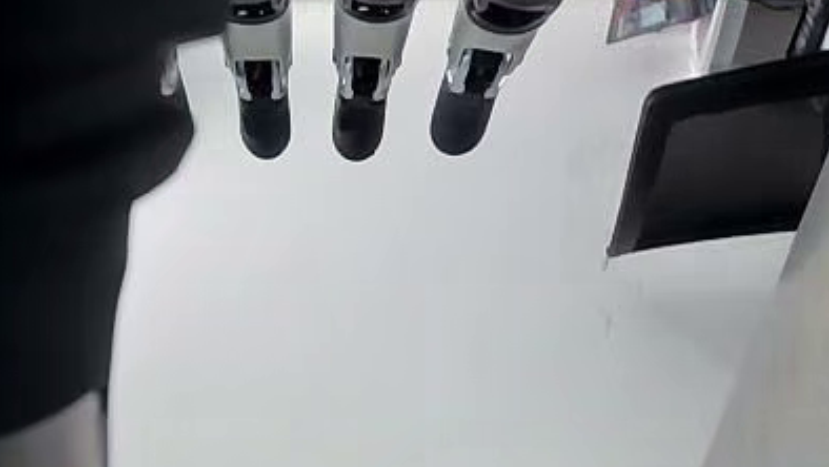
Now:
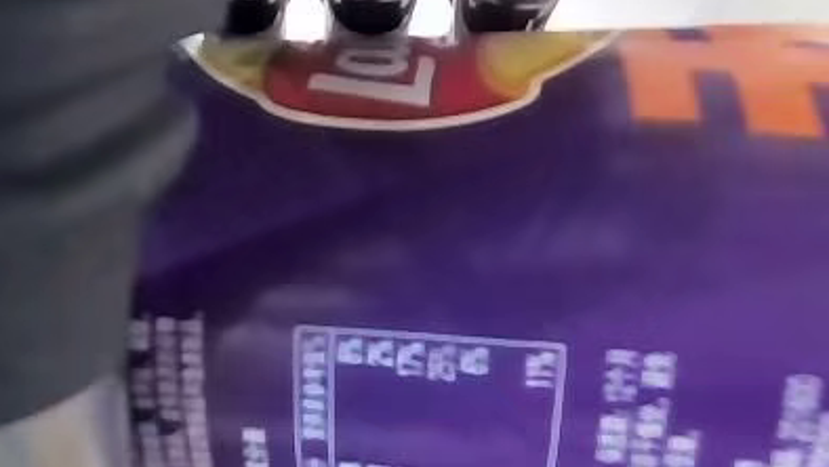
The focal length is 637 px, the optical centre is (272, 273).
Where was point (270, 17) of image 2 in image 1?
on the gripper
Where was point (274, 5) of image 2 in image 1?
on the gripper
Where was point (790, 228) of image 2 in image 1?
out of view
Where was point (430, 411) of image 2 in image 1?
out of view
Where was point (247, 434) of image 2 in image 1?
out of view
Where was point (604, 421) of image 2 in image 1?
out of view
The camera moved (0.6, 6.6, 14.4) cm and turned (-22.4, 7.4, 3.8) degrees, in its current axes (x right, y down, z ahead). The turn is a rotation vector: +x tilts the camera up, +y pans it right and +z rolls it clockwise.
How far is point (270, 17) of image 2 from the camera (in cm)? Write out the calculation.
Match in image 1: it moves with the camera, so can't triangulate
Estimated depth ≈ 11.5 cm
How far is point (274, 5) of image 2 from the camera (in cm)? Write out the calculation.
Match in image 1: it moves with the camera, so can't triangulate
Estimated depth ≈ 11.1 cm
